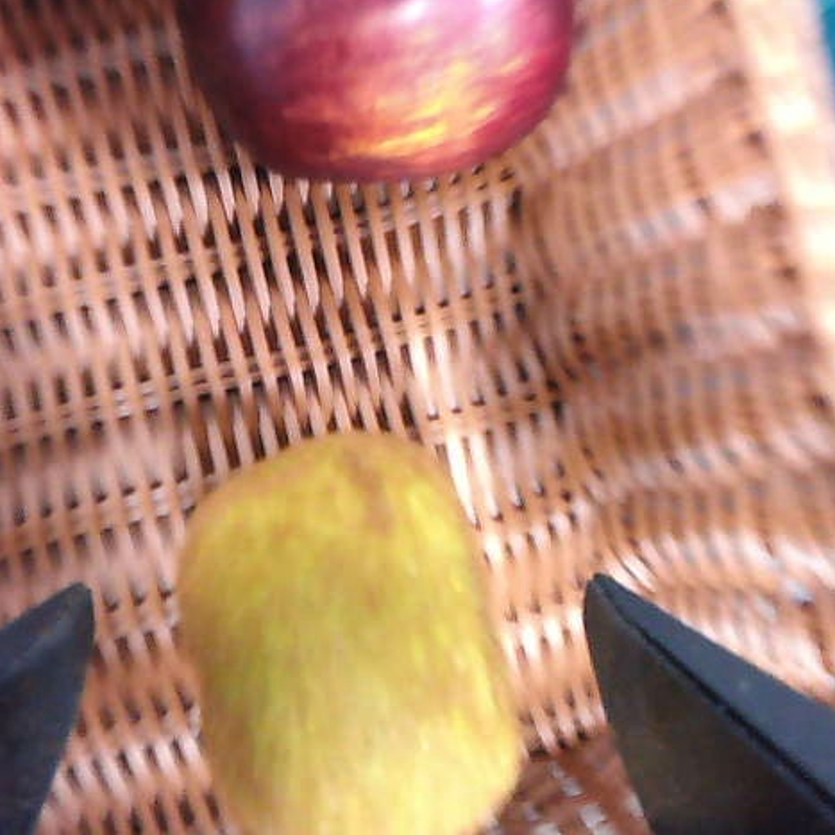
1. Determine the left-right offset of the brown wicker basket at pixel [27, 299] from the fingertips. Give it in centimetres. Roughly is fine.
6 cm to the left
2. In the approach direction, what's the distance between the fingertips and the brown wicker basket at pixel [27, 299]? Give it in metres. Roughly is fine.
0.06 m
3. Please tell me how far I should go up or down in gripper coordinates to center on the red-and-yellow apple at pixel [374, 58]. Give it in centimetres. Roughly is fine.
8 cm up
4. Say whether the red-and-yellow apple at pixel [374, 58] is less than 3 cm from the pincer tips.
no
